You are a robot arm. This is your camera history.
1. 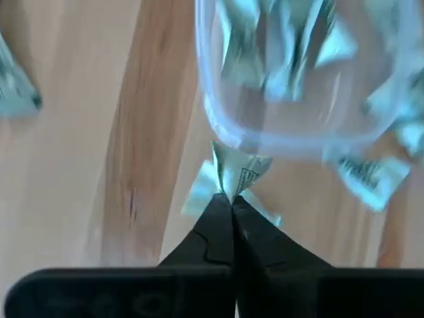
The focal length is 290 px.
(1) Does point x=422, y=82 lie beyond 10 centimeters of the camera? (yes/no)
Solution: yes
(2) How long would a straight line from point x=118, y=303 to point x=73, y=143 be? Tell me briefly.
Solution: I'd say 15.0 centimeters.
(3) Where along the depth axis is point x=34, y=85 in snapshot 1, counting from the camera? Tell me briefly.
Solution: Point x=34, y=85 in snapshot 1 sits about 16.5 centimeters away.
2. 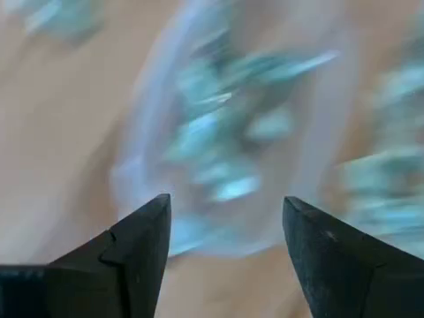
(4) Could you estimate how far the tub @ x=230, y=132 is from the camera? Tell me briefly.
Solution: Somewhere near 19.4 centimeters.
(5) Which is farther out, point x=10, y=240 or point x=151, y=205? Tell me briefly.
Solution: Point x=10, y=240 is farther.
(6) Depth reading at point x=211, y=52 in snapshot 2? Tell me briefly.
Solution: About 19.1 centimeters from the camera.
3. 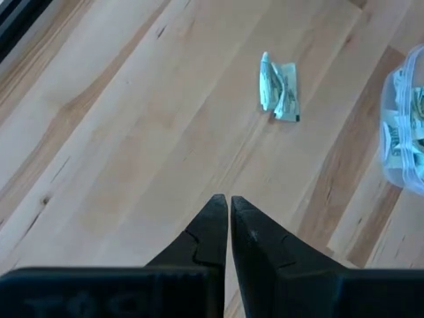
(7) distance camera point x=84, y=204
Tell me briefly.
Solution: I'd estimate 26.1 centimeters.
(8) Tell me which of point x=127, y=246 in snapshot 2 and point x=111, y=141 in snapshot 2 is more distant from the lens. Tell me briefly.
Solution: Point x=111, y=141 in snapshot 2, it's more distant.
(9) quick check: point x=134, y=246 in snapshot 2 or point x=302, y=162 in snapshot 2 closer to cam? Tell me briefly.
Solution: Point x=134, y=246 in snapshot 2 is closer to the camera.
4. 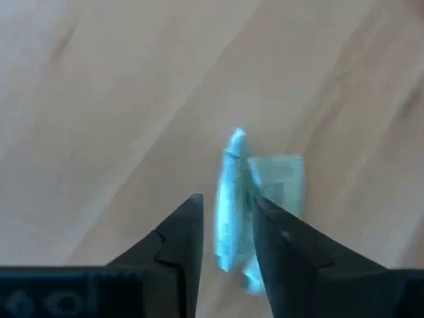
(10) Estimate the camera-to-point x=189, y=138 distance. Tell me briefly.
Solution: Close to 12.6 centimeters.
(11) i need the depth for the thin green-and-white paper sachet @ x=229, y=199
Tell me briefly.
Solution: The thin green-and-white paper sachet @ x=229, y=199 sits about 12.0 centimeters away.
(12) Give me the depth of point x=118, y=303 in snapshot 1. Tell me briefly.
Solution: 3.6 centimeters, roughly.
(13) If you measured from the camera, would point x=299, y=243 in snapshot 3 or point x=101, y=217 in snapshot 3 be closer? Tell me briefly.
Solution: Going with point x=299, y=243 in snapshot 3.
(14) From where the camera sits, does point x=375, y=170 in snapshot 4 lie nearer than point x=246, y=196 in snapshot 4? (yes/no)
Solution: no
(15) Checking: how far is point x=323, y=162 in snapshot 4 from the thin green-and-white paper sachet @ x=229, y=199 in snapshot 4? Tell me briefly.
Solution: ~5.2 centimeters
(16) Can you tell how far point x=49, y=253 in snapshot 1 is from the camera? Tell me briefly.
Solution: Maybe 16.4 centimeters.
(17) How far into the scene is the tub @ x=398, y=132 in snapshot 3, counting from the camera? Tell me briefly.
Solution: 27.5 centimeters or so.
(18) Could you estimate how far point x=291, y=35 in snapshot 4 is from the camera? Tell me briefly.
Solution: Estimated at 13.8 centimeters.
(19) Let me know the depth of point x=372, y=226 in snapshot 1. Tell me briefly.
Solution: It's about 17.9 centimeters away.
